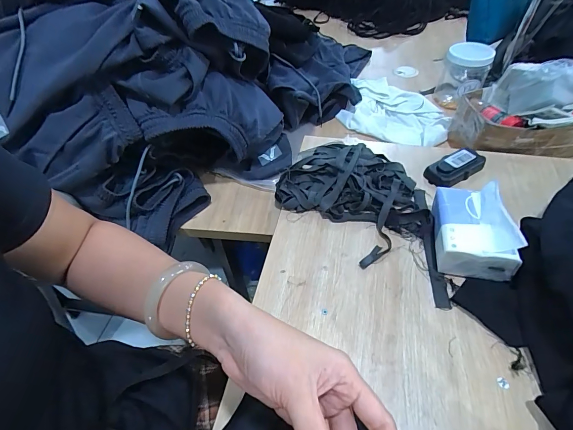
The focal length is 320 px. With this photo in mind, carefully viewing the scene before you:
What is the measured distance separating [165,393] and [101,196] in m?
0.341

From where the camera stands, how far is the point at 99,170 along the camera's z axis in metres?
0.504

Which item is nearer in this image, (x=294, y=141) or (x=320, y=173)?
(x=320, y=173)

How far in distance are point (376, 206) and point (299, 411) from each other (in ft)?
1.238

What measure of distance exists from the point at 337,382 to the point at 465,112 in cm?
61.0

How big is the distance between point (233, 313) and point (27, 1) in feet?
2.150

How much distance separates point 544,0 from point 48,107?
996 mm

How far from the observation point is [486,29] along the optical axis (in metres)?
0.792

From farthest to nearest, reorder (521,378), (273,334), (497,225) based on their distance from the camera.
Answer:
(497,225), (521,378), (273,334)

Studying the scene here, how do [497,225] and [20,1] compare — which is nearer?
[497,225]

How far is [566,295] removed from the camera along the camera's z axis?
351 millimetres

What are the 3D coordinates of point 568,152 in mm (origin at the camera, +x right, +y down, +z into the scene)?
(543, -123, 649)

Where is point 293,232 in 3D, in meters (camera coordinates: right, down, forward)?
(0.011, 0.027, 0.524)

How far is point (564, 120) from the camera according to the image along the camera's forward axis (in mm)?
550

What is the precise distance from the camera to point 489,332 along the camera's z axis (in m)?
0.413

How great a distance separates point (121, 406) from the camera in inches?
12.36

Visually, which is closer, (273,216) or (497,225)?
(497,225)

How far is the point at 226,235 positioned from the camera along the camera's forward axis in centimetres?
58.8

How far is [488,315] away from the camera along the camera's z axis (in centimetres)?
42.0

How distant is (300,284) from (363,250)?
108 millimetres

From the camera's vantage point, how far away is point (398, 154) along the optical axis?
613 millimetres

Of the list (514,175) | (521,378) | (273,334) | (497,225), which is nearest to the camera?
(273,334)

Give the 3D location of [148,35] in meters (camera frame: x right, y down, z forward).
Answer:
(-0.217, -0.282, 0.478)
